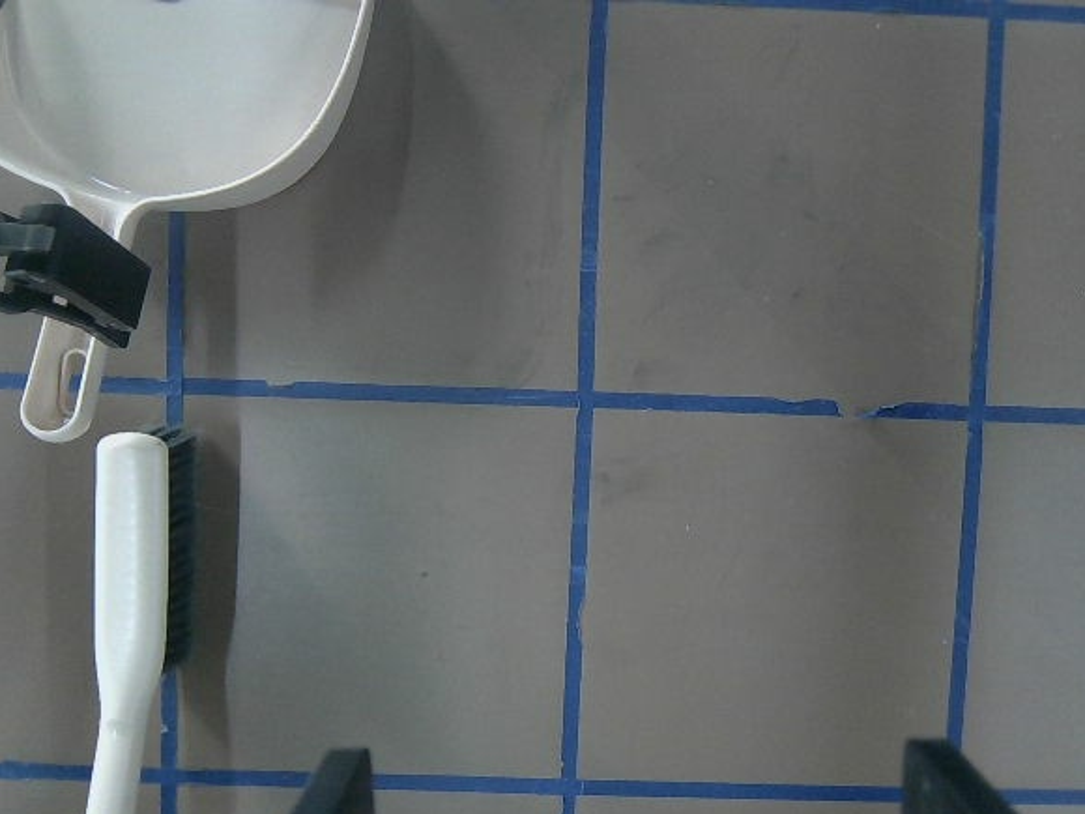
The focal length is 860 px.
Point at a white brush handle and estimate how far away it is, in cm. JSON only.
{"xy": [130, 459], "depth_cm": 46.1}
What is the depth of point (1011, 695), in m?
0.53
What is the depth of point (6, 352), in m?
0.51
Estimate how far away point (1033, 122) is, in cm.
50.8
